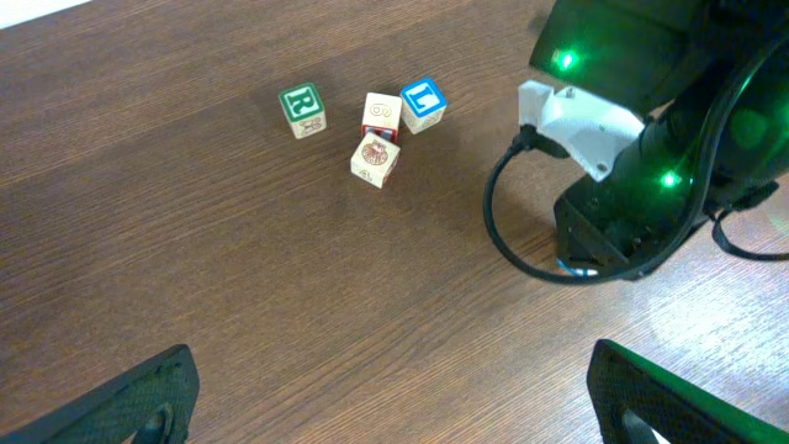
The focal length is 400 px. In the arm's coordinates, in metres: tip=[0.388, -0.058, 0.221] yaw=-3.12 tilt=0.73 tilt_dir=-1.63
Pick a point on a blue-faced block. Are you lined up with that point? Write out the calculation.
Blue-faced block: at (421, 104)
Going straight down, the gripper lands at: (374, 342)
Error right in the picture ≈ 0.034 m
Error up in the picture ≈ 0.194 m
Picture right, in the arm's axes = (cos(yaw), sin(yaw)) = (cos(-3.12), sin(-3.12)) = (-1.000, -0.022)
Picture up, in the arm's axes = (-sin(yaw), cos(yaw)) = (0.022, -1.000)
Move = error right × picture right + error up × picture up = 0.034 × (-1.000, -0.022) + 0.194 × (0.022, -1.000) = (-0.030, -0.195) m
New position = tip + move = (0.388, -0.058) + (-0.030, -0.195) = (0.358, -0.253) m
Length of the move = √((-0.030)² + (-0.195)²) = 0.197 m
Lined up (within 0.02 m)? 0.197 ≥ 0.02, so no
